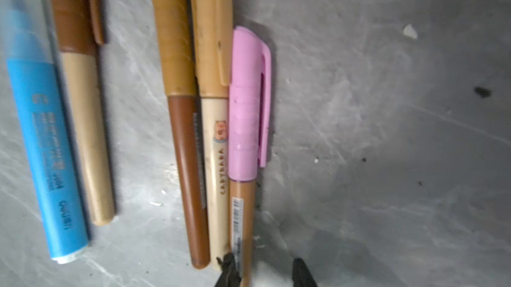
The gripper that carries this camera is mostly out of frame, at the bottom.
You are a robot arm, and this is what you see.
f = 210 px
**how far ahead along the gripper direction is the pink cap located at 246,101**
2.2 centimetres forward.

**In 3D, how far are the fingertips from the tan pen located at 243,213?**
Approximately 2.6 centimetres.

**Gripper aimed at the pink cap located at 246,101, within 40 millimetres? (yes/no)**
No

